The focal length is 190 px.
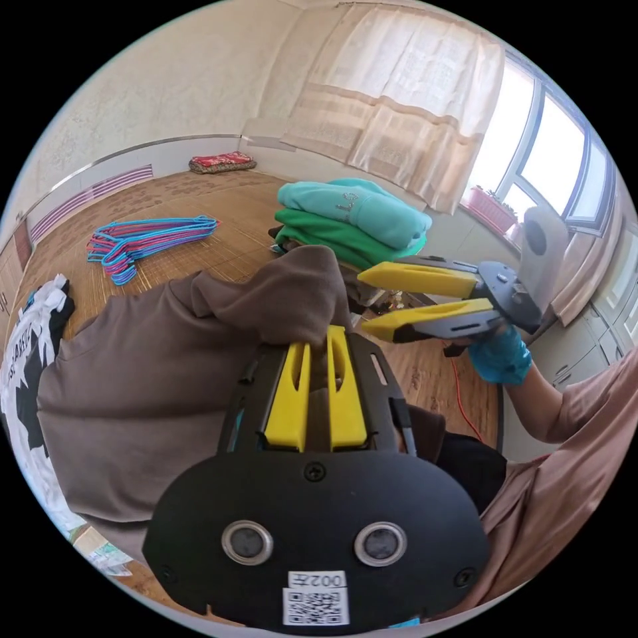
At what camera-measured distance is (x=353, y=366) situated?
9.1 cm

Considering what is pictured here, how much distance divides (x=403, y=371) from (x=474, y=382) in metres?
0.78

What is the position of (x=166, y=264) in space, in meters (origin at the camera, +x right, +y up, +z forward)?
(-0.422, 0.165, 0.391)

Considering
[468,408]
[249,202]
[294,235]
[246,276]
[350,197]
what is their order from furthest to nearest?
[468,408] → [249,202] → [246,276] → [294,235] → [350,197]

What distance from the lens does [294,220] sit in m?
0.35

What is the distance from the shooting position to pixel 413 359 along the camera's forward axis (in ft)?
3.80

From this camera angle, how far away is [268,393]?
0.08m

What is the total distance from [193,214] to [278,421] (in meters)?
0.92

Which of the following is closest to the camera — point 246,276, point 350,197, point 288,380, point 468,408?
point 288,380

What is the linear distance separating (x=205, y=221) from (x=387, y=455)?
0.63m

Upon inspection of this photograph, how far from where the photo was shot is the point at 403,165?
3.231 feet

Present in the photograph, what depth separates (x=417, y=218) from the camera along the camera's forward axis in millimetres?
260

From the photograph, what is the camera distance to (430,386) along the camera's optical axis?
104.9 cm

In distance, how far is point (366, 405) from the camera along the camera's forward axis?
7.2cm

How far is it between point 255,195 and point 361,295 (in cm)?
99.5

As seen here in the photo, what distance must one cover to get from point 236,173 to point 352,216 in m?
1.71

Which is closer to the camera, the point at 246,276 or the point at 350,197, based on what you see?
the point at 350,197

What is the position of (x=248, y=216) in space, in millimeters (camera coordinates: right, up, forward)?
(-306, 452, 677)

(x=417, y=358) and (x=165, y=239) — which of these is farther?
(x=417, y=358)

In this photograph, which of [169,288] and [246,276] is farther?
[246,276]

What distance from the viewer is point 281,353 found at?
96 millimetres

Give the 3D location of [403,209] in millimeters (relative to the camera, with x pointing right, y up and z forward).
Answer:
(141, 196, 267)

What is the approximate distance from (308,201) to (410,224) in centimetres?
19.2
